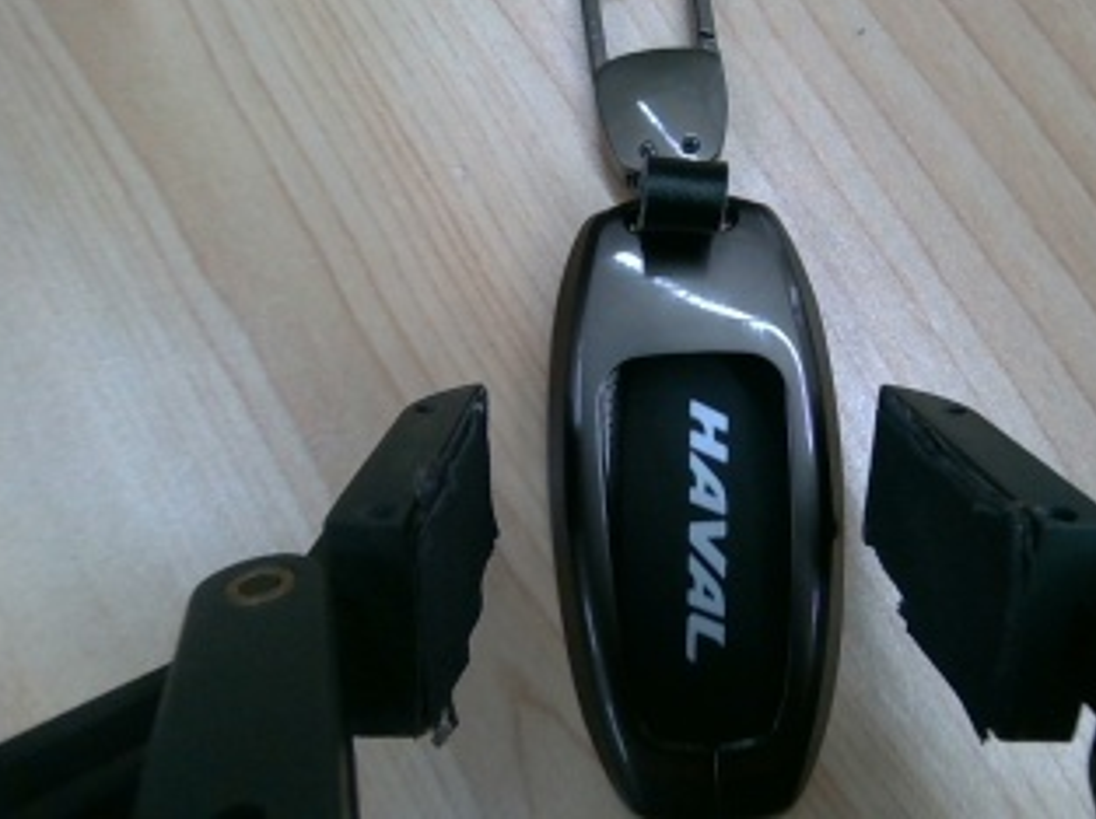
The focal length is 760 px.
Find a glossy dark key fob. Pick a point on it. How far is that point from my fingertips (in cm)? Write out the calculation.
Where the fingertips would meet: at (675, 442), depth ~ 11.2 cm
Glossy dark key fob: at (691, 386), depth ~ 10.6 cm
Ahead = object depth - fingertip depth = 10.6 - 11.2 = -0.6 cm
Right of the fingertips ~ 0.2 cm
Down from the fingertips ~ -0.8 cm
Total distance = sqrt(ahead**2 + right**2 + down**2) = sqrt((-0.6)**2 + 0.2**2 + (-0.8)**2) = 1.0 cm
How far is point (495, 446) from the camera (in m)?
0.12
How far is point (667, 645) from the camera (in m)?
0.10
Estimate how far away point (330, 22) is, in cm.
13.2
